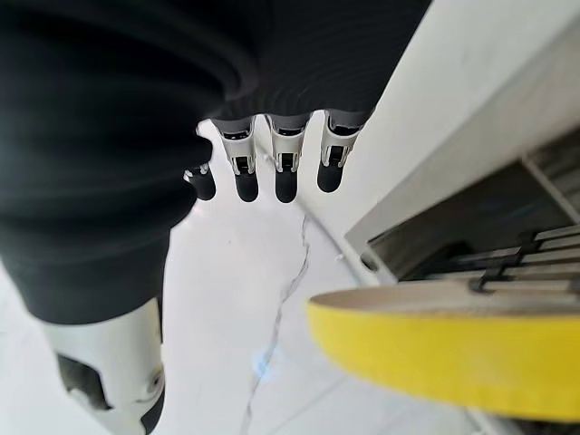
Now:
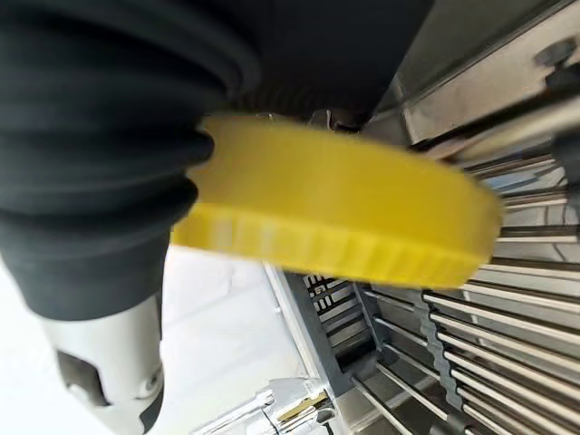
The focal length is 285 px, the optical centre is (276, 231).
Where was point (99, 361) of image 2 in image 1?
on the gripper
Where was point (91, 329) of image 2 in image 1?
on the gripper
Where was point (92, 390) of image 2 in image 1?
on the gripper
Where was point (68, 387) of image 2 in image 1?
on the gripper
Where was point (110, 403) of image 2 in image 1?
on the gripper
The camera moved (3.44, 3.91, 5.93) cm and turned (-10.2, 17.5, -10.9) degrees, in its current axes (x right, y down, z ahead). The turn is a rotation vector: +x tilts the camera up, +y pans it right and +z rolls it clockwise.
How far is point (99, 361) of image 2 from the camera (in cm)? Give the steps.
Same point in image 1: it moves with the camera, so can't triangulate
Estimated depth ≈ 7.4 cm
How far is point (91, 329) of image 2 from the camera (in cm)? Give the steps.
Same point in image 1: it moves with the camera, so can't triangulate
Estimated depth ≈ 6.8 cm
